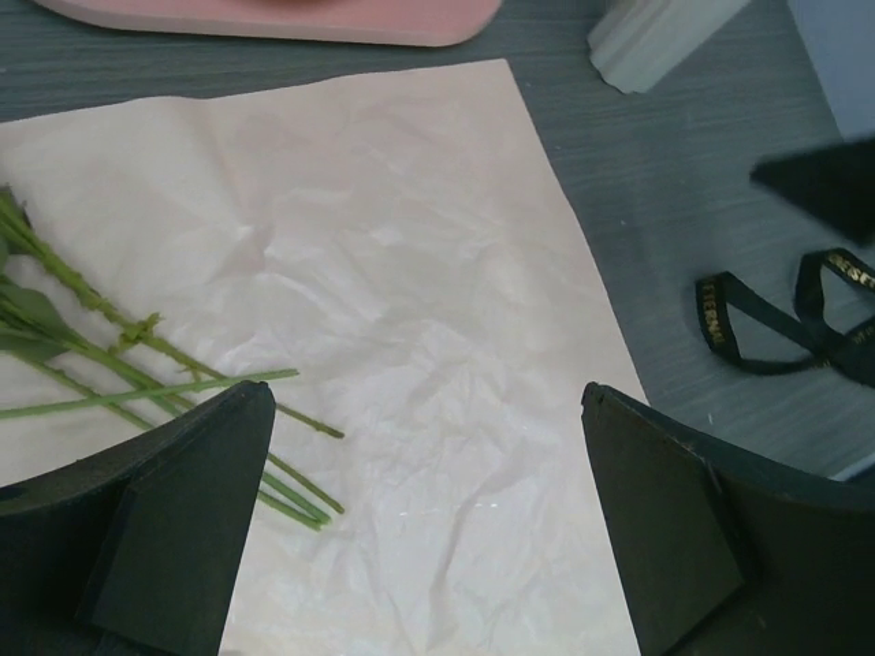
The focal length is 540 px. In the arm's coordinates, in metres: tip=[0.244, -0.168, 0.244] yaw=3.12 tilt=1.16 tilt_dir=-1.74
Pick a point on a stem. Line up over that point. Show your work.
Stem: at (96, 399)
Spot straight below the gripper: (313, 441)
Offset right in the image ≈ -0.128 m
Offset up in the image ≈ 0.021 m
Image right, in the arm's axes = (cos(yaw), sin(yaw)) = (cos(3.12), sin(3.12)) = (-1.000, 0.022)
Image up, in the arm's axes = (-sin(yaw), cos(yaw)) = (-0.022, -1.000)
Move = offset right × image right + offset up × image up = -0.128 × (-1.000, 0.022) + 0.021 × (-0.022, -1.000) = (0.128, -0.024) m
New position = tip + move = (0.244, -0.168) + (0.128, -0.024) = (0.372, -0.192) m
Distance to move = √(0.128² + (-0.024)²) = 0.130 m
Lined up before moving (within 0.02 m)? 0.130 ≥ 0.02, so no
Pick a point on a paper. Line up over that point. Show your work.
Paper: at (372, 233)
Spot straight below the gripper: (313, 441)
Offset right in the image ≈ 0.034 m
Offset up in the image ≈ 0.154 m
Image right, in the arm's axes = (cos(yaw), sin(yaw)) = (cos(3.12), sin(3.12)) = (-1.000, 0.022)
Image up, in the arm's axes = (-sin(yaw), cos(yaw)) = (-0.022, -1.000)
Move = offset right × image right + offset up × image up = 0.034 × (-1.000, 0.022) + 0.154 × (-0.022, -1.000) = (-0.037, -0.153) m
New position = tip + move = (0.244, -0.168) + (-0.037, -0.153) = (0.207, -0.321) m
Distance to move = √((-0.037)² + (-0.153)²) = 0.157 m
Lined up before moving (within 0.02 m)? 0.157 ≥ 0.02, so no
